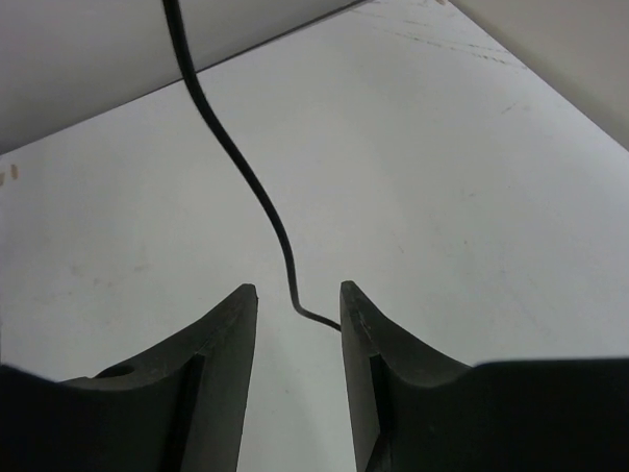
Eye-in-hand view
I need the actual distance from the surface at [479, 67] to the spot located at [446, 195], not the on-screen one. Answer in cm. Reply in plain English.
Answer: The 3D distance between the surface at [479, 67] and the spot located at [446, 195] comes to 20.8cm.
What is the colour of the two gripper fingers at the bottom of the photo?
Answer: The two gripper fingers are black.
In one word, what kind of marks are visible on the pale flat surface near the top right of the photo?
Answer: Scuffs
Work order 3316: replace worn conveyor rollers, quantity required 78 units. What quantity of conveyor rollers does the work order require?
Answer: The work order requires 78 units.
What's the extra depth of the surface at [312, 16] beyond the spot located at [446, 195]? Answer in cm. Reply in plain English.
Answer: The distance from the camera to the surface at [312, 16] exceeds that to the spot located at [446, 195] by 27.7cm.
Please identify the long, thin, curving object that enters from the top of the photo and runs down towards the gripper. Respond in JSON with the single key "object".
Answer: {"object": "cable"}
